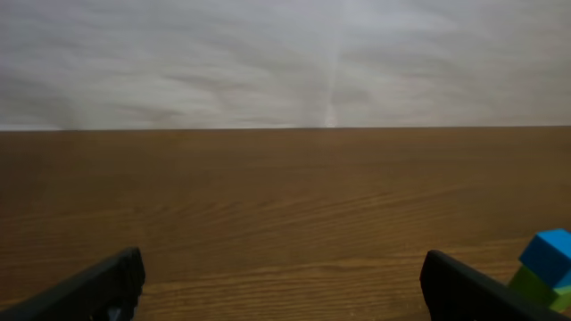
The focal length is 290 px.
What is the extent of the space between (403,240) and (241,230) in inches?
8.18

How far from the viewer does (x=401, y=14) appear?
1.908 feet

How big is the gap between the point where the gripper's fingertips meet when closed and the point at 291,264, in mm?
240

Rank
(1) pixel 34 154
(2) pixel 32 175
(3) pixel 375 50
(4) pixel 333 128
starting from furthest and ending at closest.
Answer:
(4) pixel 333 128 > (3) pixel 375 50 > (1) pixel 34 154 > (2) pixel 32 175

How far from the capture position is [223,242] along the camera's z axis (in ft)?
1.127

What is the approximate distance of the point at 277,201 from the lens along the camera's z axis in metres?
0.420

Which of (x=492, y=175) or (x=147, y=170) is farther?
(x=492, y=175)

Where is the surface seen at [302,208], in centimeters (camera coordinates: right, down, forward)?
(3.3, 6.7, 41.2)

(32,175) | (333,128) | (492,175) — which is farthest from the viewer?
(333,128)

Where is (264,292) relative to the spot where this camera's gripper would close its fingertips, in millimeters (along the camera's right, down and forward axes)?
(-15, 96, 193)

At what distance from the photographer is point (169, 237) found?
343 mm

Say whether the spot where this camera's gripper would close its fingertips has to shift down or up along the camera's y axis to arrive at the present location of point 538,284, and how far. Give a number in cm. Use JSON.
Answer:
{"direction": "down", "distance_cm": 5.9}

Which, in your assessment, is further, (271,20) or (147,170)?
(271,20)

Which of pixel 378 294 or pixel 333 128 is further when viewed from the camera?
pixel 333 128

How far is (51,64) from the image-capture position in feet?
1.656

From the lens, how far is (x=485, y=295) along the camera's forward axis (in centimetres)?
6.6

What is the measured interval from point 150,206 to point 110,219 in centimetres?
4.9

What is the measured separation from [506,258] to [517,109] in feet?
1.947

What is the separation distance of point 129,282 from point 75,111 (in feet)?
1.943

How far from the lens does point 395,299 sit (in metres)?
0.293

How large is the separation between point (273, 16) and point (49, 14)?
0.374 m

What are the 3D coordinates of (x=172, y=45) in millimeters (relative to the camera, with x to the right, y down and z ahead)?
(-196, -215, 532)

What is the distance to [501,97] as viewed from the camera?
72.9 cm

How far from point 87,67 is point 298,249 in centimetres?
49.3

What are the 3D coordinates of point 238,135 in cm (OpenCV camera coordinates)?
(-8.4, -5.5, 60.7)

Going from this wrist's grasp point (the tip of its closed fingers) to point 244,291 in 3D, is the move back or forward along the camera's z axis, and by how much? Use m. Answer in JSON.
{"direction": "forward", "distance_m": 0.192}

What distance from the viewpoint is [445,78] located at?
0.672 m
